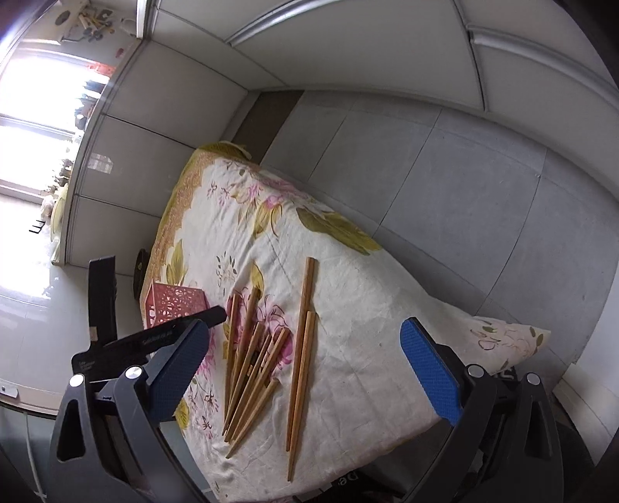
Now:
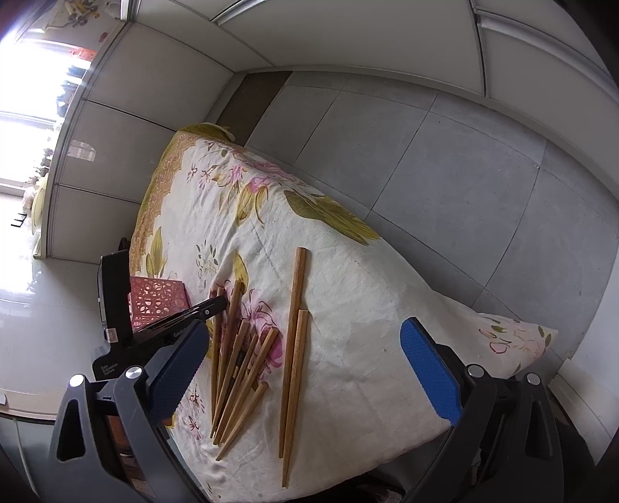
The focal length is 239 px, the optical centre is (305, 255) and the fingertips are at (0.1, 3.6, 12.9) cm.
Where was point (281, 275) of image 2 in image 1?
[292, 282]
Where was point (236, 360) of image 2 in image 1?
[251, 359]
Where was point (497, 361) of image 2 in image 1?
[485, 357]
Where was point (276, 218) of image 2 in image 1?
[288, 231]
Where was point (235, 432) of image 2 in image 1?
[246, 428]
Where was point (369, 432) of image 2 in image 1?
[367, 422]
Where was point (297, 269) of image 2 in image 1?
[306, 275]
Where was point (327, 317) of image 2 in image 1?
[331, 317]
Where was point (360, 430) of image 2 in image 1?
[359, 420]
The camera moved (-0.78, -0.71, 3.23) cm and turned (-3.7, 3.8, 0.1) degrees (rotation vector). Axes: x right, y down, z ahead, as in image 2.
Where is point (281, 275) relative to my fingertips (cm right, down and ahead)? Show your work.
Match in image 1: (292, 282)
Lens distortion: small
Without the rotation = (292, 282) rotated by (3.7, -3.8, -0.1) degrees = (276, 267)
Shift in y = 267 - 275 = -8 px, too small to triangulate
Depth by eye ≈ 22.7 cm
Right of the camera = (x - centre x) · depth / focal length = (281 - 305) · 22.7 / 239 = -2.3 cm
Down from the camera = (y - centre y) · depth / focal length = (275 - 255) · 22.7 / 239 = 1.9 cm
Offset = (right, down, depth) - fingertips = (-2.3, 1.9, 22.7) - (0.1, 3.6, 12.9) = (-2.4, -1.7, 9.8) cm
Is that point where the fingertips would close? no
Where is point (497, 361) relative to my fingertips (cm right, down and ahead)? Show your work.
Match in image 1: (485, 357)
Lens distortion: too large to triangulate
Depth by eye ≈ 12.0 cm
Right of the camera ≈ 14.3 cm
Down from the camera ≈ 7.9 cm
Offset = (right, down, depth) - fingertips = (14.3, 7.9, 12.0) - (0.1, 3.6, 12.9) = (14.2, 4.3, -0.9) cm
Is that point where the fingertips would close? no
